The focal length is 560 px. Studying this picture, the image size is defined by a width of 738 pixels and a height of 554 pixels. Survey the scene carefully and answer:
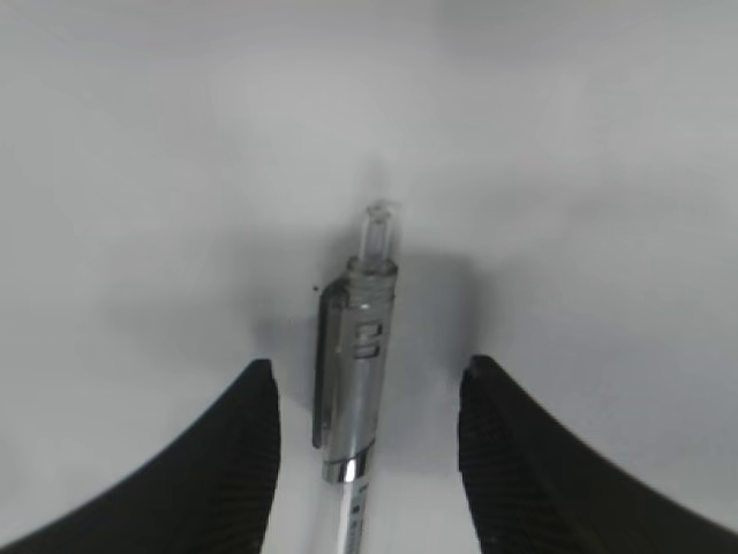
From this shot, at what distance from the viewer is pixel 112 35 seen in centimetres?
11.2

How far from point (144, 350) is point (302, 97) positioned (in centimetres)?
7.2

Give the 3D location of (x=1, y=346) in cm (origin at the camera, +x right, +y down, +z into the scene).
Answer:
(-9.2, 2.3, 14.2)

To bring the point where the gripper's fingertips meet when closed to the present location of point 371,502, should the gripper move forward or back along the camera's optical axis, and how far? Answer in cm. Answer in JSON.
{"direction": "forward", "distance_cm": 1.9}

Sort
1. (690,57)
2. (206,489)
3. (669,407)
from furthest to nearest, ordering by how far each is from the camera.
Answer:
1. (669,407)
2. (690,57)
3. (206,489)

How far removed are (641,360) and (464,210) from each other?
0.05m

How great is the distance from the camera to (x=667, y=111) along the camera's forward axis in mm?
102

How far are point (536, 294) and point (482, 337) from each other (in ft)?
0.05

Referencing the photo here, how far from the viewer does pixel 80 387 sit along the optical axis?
0.14 meters

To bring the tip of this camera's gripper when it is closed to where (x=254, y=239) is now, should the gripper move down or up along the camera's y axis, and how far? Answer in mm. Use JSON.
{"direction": "up", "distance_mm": 29}

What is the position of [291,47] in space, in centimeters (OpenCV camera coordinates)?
(-1.5, -3.9, 10.7)

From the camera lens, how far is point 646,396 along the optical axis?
4.76 inches

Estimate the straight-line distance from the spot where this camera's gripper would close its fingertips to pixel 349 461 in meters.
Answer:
0.02

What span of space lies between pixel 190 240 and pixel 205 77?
3.5cm

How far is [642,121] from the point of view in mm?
103

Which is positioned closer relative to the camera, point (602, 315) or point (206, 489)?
point (206, 489)

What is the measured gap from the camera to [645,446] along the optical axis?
0.409 feet

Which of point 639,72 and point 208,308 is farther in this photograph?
point 208,308

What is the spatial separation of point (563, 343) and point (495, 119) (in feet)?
0.16

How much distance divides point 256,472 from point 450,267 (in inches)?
2.12

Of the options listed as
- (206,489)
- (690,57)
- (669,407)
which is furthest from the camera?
(669,407)

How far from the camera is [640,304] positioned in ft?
0.38

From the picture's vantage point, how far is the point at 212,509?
7.3 centimetres

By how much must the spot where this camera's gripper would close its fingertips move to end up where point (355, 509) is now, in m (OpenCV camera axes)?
(-0.002, 0.033, 0.009)

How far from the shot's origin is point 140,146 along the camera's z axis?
118 millimetres

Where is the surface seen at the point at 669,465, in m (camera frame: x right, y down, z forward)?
(0.065, 0.046, 0.126)
